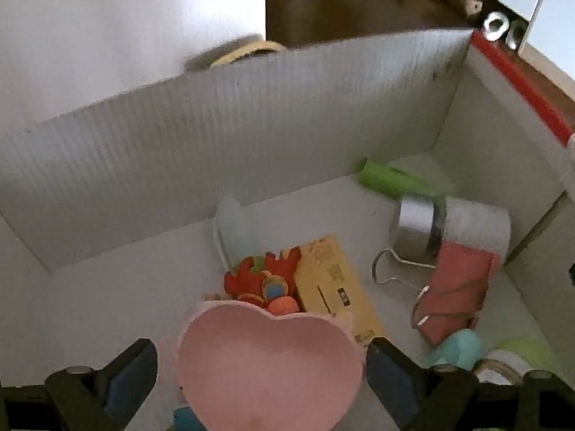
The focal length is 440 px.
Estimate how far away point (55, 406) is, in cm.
8.3
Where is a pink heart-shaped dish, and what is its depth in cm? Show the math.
Location: (268, 383)
Opposite edges: (208, 430), (317, 315)
Size in pixels = sqrt((317 - 208)**2 + (430 - 315)**2) = 158 px
Actual size ~ 6.5 cm
Depth = focal length * actual size / size in pixels = 440 * 6.5 / 158 = 18.1 cm
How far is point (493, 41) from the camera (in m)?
1.638
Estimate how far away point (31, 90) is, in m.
0.879
